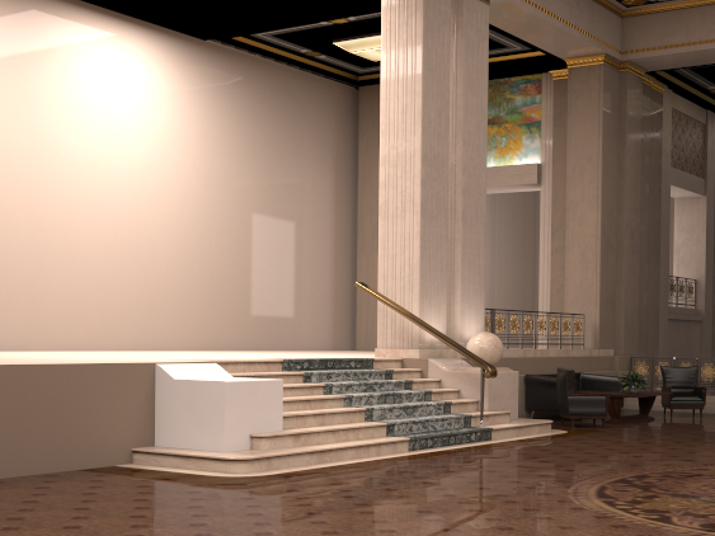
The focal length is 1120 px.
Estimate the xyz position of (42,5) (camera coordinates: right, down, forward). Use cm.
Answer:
(-463, -385, 1747)

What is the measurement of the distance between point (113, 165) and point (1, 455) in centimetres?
929

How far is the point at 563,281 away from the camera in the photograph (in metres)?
21.0

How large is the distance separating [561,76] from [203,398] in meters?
12.8

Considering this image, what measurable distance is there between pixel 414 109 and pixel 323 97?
754 cm

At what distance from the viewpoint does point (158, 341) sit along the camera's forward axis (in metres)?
19.0

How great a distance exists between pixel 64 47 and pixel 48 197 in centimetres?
231

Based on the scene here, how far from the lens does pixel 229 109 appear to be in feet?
67.4

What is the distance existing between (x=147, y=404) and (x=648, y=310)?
42.6 feet

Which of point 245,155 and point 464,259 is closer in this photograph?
point 464,259

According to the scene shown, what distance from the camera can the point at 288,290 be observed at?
71.1 ft

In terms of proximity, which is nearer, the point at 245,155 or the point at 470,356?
the point at 470,356

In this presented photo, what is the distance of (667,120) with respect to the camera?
22407 millimetres

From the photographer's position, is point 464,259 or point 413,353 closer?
point 413,353

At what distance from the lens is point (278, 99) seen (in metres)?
21.6

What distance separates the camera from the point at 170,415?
11.0 meters

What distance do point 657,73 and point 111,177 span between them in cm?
1051

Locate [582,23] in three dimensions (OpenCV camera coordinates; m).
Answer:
(3.82, -4.14, 19.08)

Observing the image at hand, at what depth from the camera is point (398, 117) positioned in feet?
51.0

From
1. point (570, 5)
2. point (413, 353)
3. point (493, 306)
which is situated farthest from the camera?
point (493, 306)

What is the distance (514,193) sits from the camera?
28.8 meters

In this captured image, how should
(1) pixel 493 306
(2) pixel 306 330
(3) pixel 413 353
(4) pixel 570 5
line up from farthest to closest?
(1) pixel 493 306 → (2) pixel 306 330 → (4) pixel 570 5 → (3) pixel 413 353

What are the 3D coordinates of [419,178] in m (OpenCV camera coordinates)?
(0.85, -1.20, 15.27)
